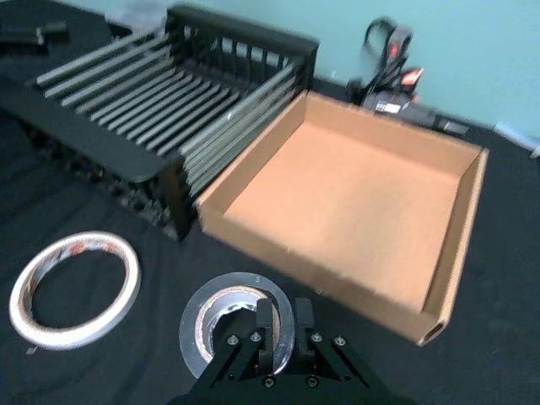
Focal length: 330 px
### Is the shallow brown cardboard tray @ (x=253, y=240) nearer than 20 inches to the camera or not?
yes

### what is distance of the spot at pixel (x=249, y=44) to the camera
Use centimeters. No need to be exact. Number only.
38

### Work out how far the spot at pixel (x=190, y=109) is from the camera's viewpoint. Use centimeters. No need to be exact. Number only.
41

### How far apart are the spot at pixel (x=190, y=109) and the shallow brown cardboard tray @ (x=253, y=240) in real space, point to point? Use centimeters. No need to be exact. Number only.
22

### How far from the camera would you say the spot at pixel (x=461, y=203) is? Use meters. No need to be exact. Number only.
0.30

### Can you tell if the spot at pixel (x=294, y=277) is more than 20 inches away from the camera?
no

